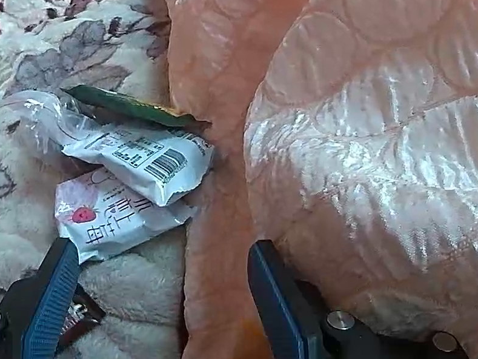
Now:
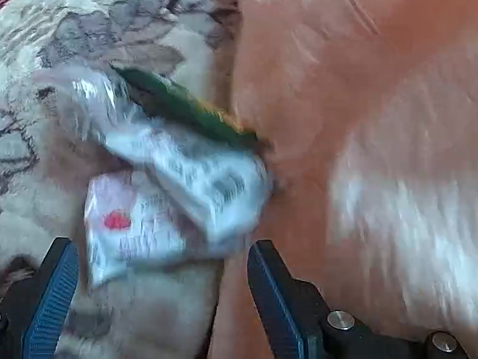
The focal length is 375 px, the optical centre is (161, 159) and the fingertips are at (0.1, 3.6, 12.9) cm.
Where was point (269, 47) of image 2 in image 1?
[189, 41]
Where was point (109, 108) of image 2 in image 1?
[58, 119]
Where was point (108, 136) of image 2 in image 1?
[64, 145]
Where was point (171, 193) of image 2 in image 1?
[124, 181]
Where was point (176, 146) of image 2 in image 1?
[123, 141]
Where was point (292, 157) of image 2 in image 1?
[228, 130]
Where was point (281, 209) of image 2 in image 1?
[230, 178]
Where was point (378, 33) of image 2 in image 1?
out of view
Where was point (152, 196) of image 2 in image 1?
[112, 190]
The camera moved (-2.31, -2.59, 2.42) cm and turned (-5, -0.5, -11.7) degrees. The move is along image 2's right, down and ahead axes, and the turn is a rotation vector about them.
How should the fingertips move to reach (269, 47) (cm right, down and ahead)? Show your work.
Match in image 1: (189, 41)
Lens distortion: too large to triangulate
Estimated depth ≈ 19.1 cm
Right of the camera ≈ 5.9 cm
Down from the camera ≈ -6.1 cm
Offset = (right, down, depth) - fingertips = (5.9, -6.1, 19.1) - (0.1, 3.6, 12.9) = (5.8, -9.7, 6.2) cm
Is that point where the fingertips would close? no
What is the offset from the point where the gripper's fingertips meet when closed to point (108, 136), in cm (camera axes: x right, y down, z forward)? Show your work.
Match in image 1: (64, 145)
Lens distortion: small
Corrected for the turn = (64, 145) rotated by (5, 0.5, 11.7) degrees = (75, 93)
Shift in y = 93 - 136 = -43 px
Pixels from centre = 93 - 159 = -66 px
Depth = (focal length × move down - pixels from centre × move ahead) / shift = (375 × (-2.59) - (-66) × 2.42) / (-43) = (-971.25 - (-159.72)) / (-43) = -811.53 / (-43) = 18.9 cm
Right of the camera = (x - centre x) × depth / focal length = (108 - 161) × 18.9 / 375 = -2.7 cm
Down from the camera = (y - centre y) × depth / focal length = (136 - 159) × 18.9 / 375 = -1.2 cm
Offset = (right, down, depth) - fingertips = (-2.7, -1.2, 18.9) - (0.1, 3.6, 12.9) = (-2.8, -4.8, 6.0) cm
Is that point where the fingertips would close? no
